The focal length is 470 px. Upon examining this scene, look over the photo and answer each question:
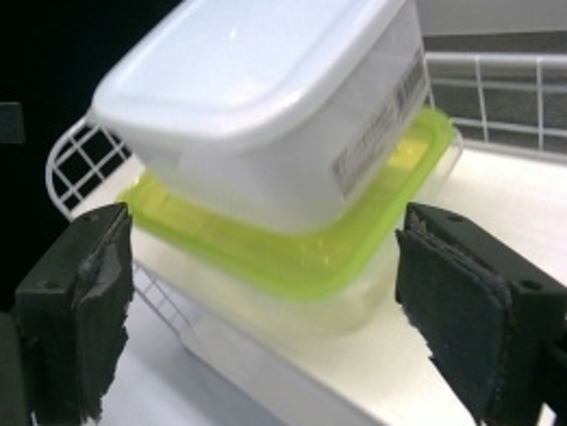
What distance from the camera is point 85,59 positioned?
114.8 centimetres

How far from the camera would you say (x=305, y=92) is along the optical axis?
153mm

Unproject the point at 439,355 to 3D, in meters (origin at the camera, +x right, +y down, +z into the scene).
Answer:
(0.028, 0.026, 0.090)

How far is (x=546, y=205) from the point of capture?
0.23m

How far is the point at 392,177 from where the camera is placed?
0.664ft

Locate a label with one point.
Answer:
(368, 151)

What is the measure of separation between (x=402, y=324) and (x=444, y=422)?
1.69 inches

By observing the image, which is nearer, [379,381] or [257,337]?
[379,381]

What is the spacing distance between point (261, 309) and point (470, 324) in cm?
16.1

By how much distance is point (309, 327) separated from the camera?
0.22 m

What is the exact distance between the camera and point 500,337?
74 millimetres

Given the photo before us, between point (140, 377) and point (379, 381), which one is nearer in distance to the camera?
point (379, 381)

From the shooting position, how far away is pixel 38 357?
66 millimetres

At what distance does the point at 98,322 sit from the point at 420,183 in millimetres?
149

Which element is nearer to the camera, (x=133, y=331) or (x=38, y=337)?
(x=38, y=337)

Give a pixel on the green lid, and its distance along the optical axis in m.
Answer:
(296, 244), 0.192 m

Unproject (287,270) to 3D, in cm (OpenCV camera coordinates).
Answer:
(0.1, 2.2, 18.4)

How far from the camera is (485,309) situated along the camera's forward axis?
0.252 ft
